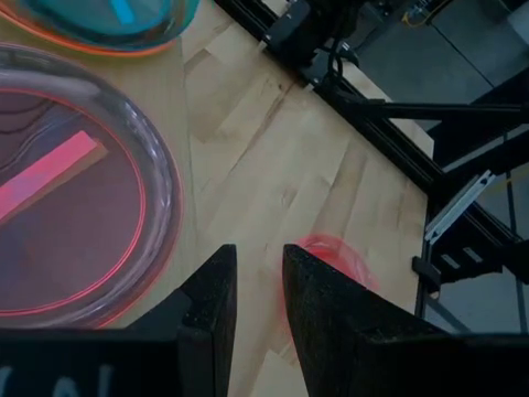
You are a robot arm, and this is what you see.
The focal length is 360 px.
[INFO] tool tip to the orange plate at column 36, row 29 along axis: 5.1 inches.
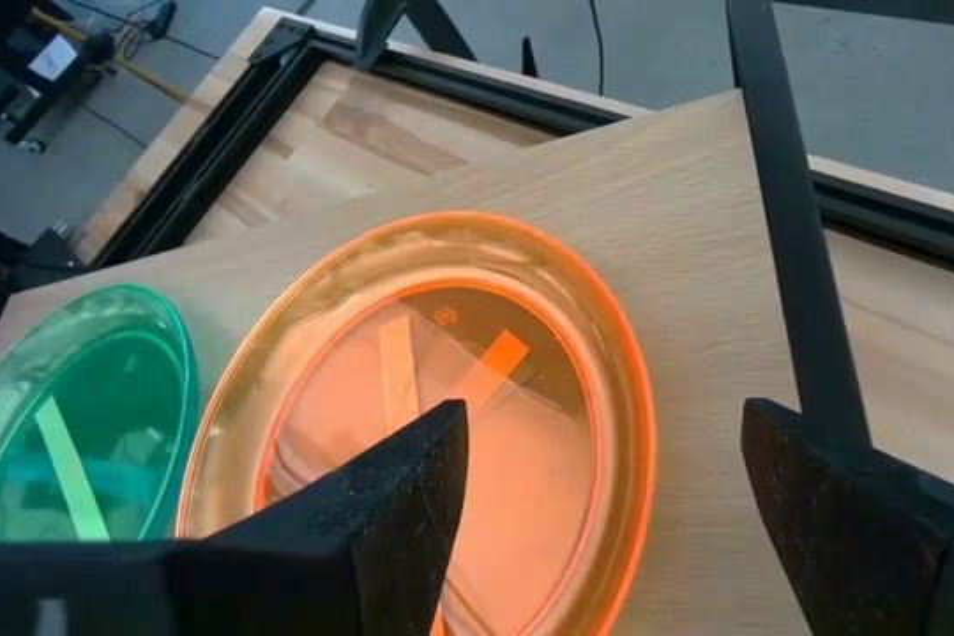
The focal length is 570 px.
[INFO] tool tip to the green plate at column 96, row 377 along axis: 5.2 inches.
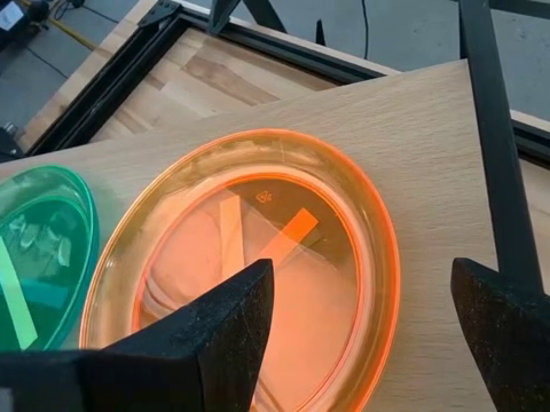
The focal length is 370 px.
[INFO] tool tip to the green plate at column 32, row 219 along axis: 5.4 inches.
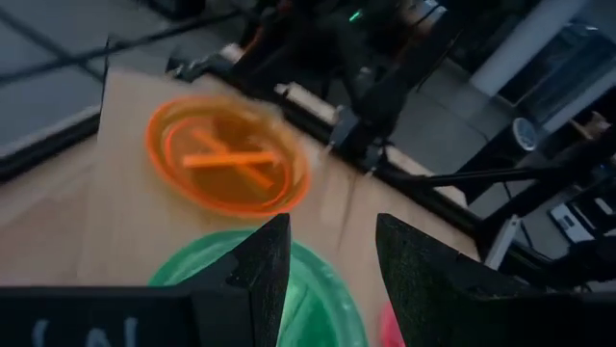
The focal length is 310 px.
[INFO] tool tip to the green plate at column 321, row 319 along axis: 3.2 inches.
